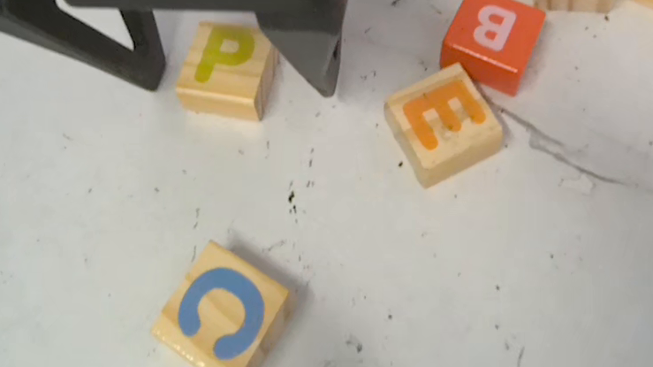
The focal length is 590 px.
Edge to edge, the block located at column 228, row 310 spans 31 millimeters.
Judging by eye, the block located at column 228, row 310 is 171 millimeters from the camera.
